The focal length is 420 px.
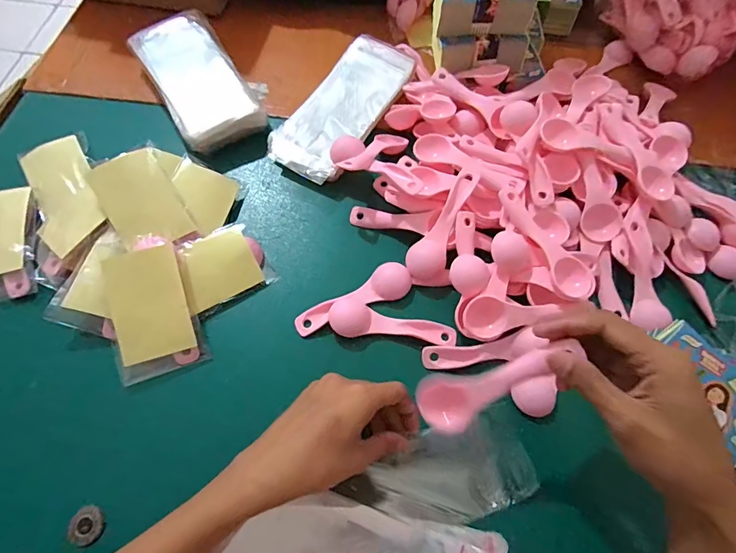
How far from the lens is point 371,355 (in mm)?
420

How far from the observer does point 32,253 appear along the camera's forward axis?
38.9cm

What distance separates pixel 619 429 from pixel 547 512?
12.1cm

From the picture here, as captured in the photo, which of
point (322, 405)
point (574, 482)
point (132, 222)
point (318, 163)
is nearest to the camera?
point (322, 405)

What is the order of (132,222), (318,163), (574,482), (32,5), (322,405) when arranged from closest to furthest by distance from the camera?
(322,405) → (574,482) → (132,222) → (318,163) → (32,5)

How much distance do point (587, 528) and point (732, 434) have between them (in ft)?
0.413

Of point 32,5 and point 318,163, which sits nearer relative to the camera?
point 318,163

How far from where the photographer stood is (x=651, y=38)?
19.19 inches

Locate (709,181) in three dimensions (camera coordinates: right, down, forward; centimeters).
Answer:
(37.3, -10.4, 45.0)

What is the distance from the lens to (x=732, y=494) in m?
0.218

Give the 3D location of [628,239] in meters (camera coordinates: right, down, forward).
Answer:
(0.244, -0.035, 0.387)

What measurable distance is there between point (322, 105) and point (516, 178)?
223mm

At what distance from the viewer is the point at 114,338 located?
35.7 centimetres

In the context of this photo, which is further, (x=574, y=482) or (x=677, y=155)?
(x=677, y=155)

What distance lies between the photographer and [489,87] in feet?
1.418

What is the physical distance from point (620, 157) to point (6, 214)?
0.588 meters

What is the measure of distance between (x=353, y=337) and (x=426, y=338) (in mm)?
64

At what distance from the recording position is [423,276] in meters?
0.388

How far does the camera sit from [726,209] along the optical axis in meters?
0.414

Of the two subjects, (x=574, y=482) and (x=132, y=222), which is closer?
(x=574, y=482)

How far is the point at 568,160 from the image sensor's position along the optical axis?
395 mm

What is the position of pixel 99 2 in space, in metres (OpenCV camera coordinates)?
(-0.373, -0.381, 0.566)

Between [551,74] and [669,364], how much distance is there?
1.118ft
